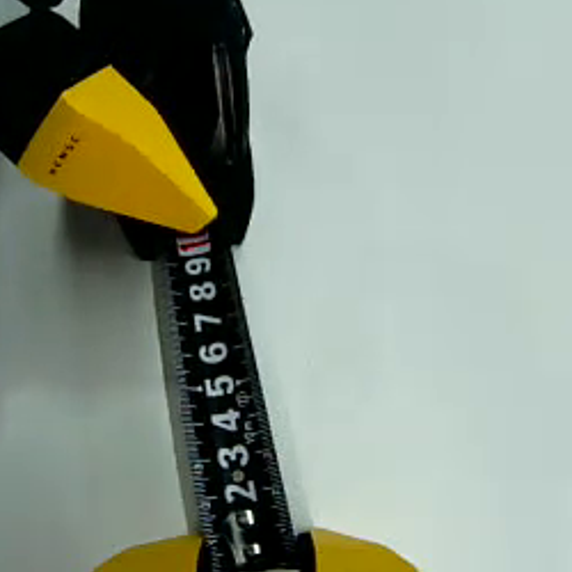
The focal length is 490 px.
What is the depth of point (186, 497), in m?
0.129
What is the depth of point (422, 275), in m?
0.166
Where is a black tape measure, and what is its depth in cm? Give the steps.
Position in the image: (216, 399)
Endpoints: (173, 416), (262, 396)
Span in the image = √((262 - 173)² + (416 - 396)²) = 91 px
True span ≈ 2.4 cm
Depth = focal length × true span / span in the image = 490 × 2.4 / 91 = 12.9 cm
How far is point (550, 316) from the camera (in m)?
0.161
